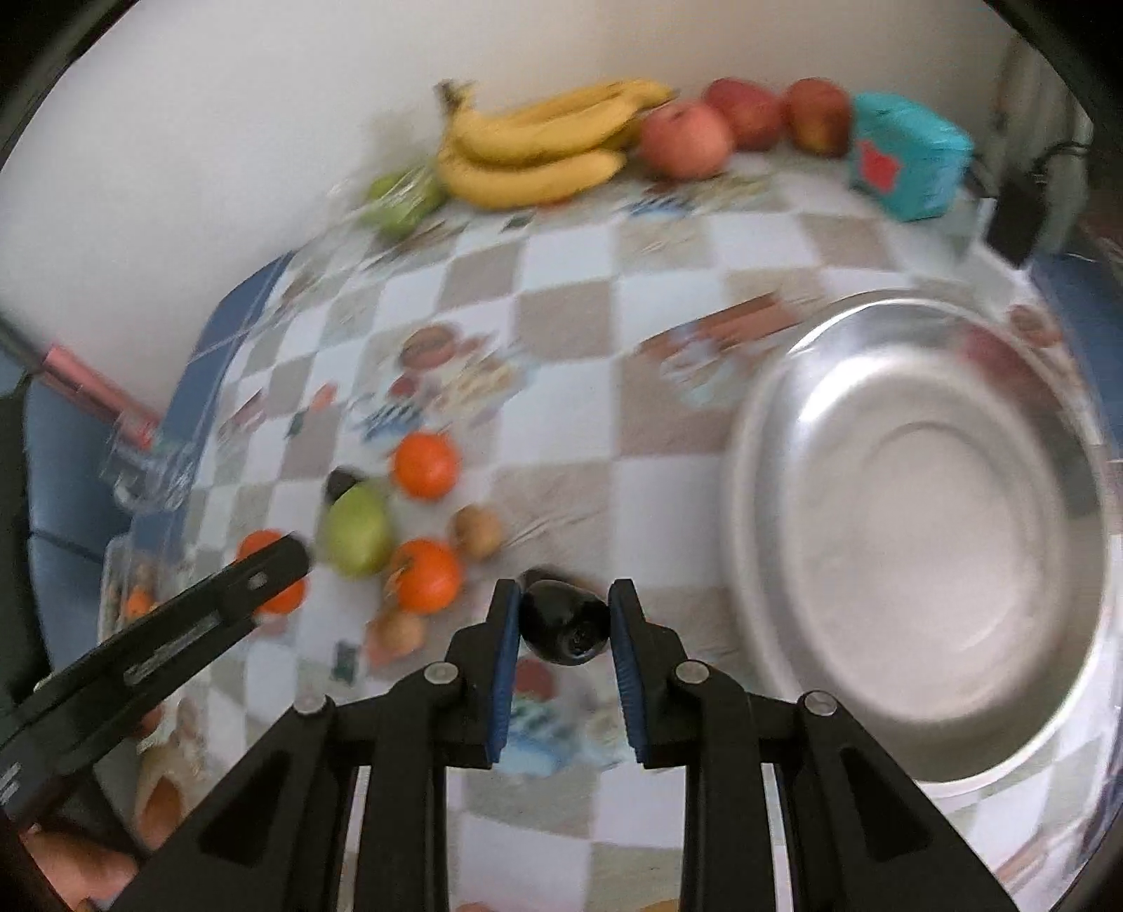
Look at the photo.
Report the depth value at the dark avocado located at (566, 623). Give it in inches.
4.3 in
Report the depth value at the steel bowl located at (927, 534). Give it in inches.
5.8 in
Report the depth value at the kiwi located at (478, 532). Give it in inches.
7.8 in
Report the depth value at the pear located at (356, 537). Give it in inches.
8.2 in
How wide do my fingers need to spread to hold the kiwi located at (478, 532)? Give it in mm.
25 mm
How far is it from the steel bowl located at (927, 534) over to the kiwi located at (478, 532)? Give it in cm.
21.9 cm
